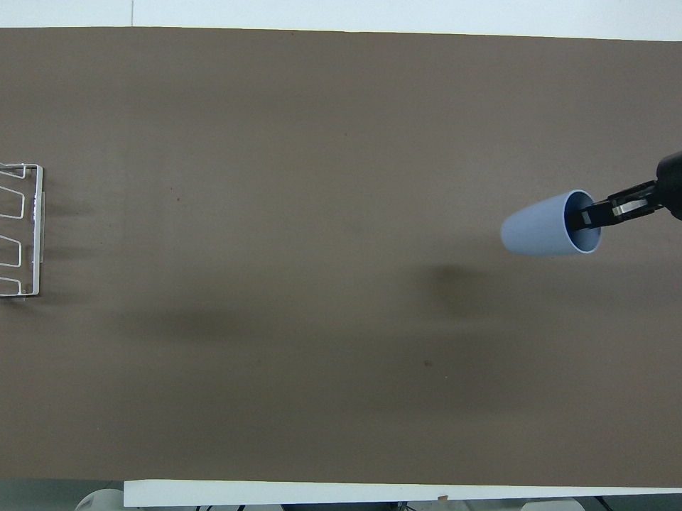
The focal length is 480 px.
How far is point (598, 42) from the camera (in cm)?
88.8
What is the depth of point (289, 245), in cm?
85.3
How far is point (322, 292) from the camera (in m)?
0.847
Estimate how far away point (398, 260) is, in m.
0.852
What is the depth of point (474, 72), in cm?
88.4
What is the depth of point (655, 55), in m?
0.885
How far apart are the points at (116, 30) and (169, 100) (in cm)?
16.4
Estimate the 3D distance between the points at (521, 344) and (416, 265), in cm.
22.6
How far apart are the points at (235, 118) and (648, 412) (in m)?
0.889
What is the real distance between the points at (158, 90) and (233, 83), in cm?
13.7
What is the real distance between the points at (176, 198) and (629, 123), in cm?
82.7
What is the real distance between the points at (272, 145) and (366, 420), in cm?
51.2
